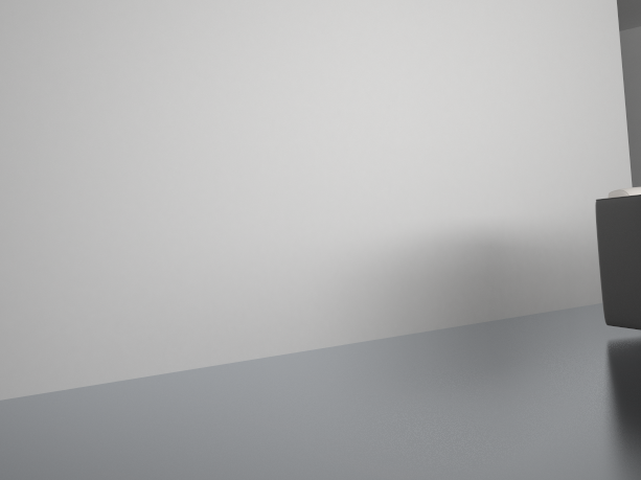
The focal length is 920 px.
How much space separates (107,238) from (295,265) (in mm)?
1007

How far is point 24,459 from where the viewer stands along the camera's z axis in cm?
262

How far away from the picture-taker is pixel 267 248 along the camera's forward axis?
4543mm

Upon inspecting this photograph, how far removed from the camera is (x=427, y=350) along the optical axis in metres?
4.33

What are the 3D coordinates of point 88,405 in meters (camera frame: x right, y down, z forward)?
(-0.84, 0.60, 3.47)

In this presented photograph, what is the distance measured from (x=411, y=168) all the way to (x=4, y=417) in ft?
8.68

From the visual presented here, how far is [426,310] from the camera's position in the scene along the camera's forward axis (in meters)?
5.19

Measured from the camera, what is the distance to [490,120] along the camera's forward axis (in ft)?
18.4

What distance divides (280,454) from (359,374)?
1.31m

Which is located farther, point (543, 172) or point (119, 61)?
point (543, 172)

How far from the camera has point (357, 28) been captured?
16.3ft

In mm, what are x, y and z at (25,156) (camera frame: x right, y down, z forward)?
(-1204, -346, 3827)

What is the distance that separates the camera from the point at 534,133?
586 cm

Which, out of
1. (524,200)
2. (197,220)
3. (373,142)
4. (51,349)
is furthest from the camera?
(524,200)

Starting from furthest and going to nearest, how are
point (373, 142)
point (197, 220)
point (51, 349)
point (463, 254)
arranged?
point (463, 254) → point (373, 142) → point (197, 220) → point (51, 349)

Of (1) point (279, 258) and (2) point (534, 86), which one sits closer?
(1) point (279, 258)

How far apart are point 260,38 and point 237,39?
0.14 metres

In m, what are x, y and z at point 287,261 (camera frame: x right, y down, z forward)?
(-0.16, 0.11, 4.61)

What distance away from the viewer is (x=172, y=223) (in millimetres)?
4231

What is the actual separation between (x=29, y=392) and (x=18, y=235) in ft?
2.07

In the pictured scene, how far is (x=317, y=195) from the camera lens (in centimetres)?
475

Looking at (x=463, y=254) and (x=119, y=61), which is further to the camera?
(x=463, y=254)

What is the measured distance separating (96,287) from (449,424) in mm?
1911
